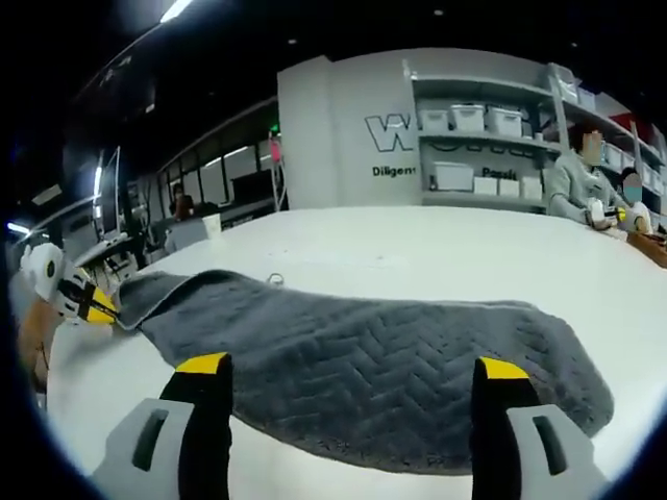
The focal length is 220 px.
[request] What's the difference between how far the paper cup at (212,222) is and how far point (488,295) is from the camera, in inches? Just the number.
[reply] 17.7
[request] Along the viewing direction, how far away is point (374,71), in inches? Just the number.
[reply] 75.5
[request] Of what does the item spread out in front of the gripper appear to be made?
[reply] Soft textured fabric.
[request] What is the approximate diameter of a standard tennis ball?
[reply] A standard tennis ball is approximately 6.7 centimetres in diameter.
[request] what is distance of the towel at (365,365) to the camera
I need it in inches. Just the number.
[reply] 6.0
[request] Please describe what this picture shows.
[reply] A wide-angle view shows gripper jaws before a dark grey cloth on a white table, with people and storage shelves in the background.
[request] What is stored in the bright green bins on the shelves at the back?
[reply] The bins are white, not green.
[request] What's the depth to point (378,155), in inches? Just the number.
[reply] 92.9
